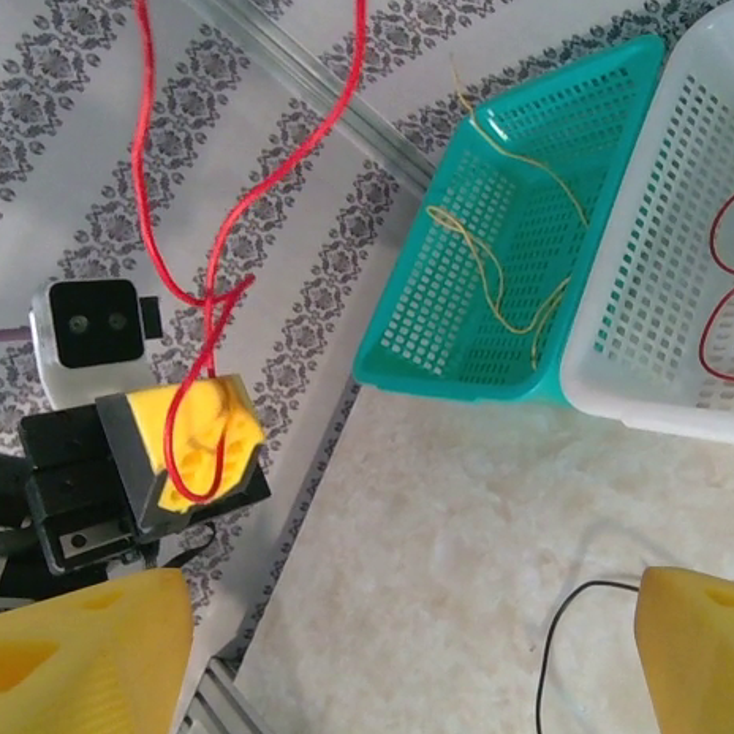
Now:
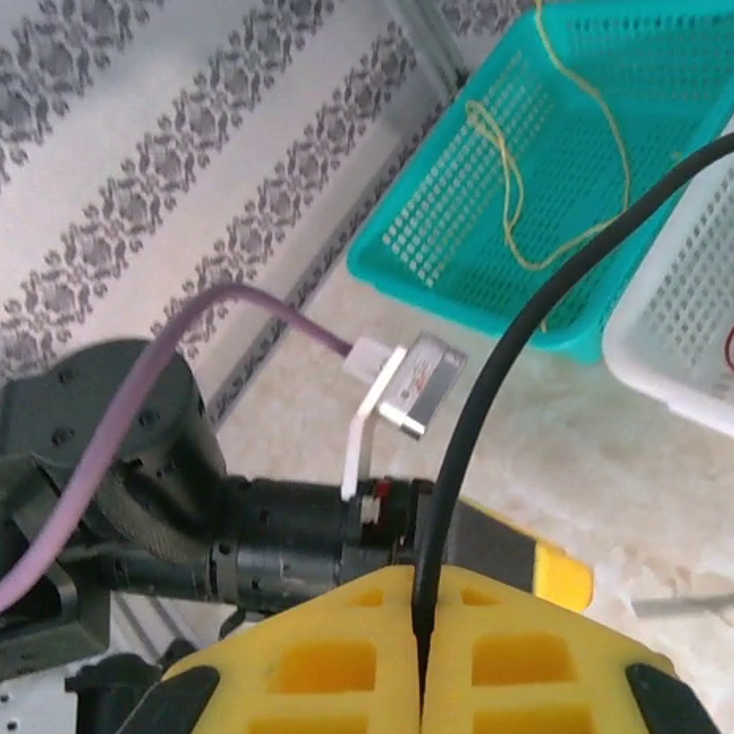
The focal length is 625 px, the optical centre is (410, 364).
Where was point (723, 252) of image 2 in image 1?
[666, 269]
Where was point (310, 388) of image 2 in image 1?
[358, 494]
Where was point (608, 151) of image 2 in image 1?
[567, 210]
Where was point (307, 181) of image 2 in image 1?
[325, 311]
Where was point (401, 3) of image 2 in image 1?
[369, 143]
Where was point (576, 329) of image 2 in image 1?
[537, 376]
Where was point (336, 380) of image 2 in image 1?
[378, 480]
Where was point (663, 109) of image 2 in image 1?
[605, 160]
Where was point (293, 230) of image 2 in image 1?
[323, 356]
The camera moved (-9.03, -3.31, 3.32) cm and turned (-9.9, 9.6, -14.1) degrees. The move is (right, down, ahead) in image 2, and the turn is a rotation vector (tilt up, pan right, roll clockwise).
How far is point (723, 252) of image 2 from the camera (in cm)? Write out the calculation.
Same point in image 1: (666, 269)
Lens distortion: small
Corrected for the turn = (666, 269) rotated by (9.9, -9.6, 14.1) degrees = (585, 216)
Shift in x = 585 − 723 = -138 px
Pixels from centre = 585 − 410 = 175 px
Depth = (focal length × move right − pixels from centre × move ahead) / shift = (625 × (-9.03) − 175 × 3.32) / (-138) = (-5643.75 − 581) / (-138) = -6224.75 / (-138) = 45.1 cm
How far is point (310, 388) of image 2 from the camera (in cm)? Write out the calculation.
Same point in image 1: (358, 494)
Lens distortion: small
Corrected for the turn = (358, 494) rotated by (9.9, -9.6, 14.1) degrees = (235, 358)
Shift in x = 235 − 310 = -75 px
Pixels from centre = 235 − 410 = -175 px
Depth = (focal length × move right − pixels from centre × move ahead) / shift = (625 × (-9.03) − (-175) × 3.32) / (-75) = (-5643.75 − (-581)) / (-75) = -5062.75 / (-75) = 67.5 cm
